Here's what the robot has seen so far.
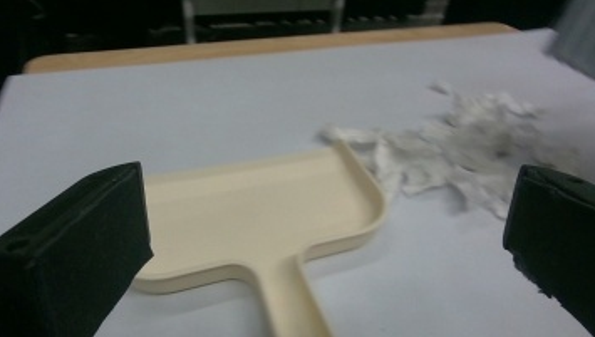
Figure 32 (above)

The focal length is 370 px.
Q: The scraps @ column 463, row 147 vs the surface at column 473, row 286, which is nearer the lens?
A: The surface at column 473, row 286
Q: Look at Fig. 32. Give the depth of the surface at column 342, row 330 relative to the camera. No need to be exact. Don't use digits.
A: Nineteen centimetres
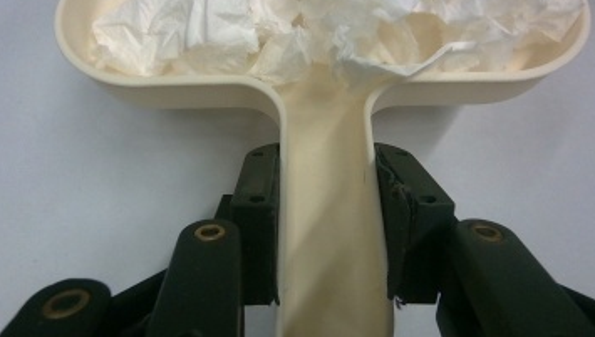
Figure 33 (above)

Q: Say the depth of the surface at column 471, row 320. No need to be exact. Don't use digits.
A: Six centimetres
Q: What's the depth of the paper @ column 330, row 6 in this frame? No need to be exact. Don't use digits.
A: Ten centimetres
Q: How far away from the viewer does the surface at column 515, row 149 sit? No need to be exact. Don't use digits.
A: Sixteen centimetres
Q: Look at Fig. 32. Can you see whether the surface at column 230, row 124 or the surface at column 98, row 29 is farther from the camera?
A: The surface at column 98, row 29
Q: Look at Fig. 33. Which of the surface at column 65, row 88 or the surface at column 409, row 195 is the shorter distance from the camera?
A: The surface at column 409, row 195
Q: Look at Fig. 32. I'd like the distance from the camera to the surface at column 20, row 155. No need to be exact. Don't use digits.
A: Twenty-seven centimetres
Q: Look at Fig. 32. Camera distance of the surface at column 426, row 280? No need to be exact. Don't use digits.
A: Twenty-two centimetres
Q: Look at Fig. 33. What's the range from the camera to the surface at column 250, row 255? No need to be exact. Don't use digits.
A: Seven centimetres
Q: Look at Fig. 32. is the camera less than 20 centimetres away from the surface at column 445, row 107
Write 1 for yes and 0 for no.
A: 0
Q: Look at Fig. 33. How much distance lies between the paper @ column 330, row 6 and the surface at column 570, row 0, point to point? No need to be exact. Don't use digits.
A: Seven centimetres
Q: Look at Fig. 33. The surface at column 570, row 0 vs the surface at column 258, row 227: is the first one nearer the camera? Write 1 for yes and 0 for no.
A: 0
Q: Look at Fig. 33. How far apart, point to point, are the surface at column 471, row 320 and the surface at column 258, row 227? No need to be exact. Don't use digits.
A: Four centimetres
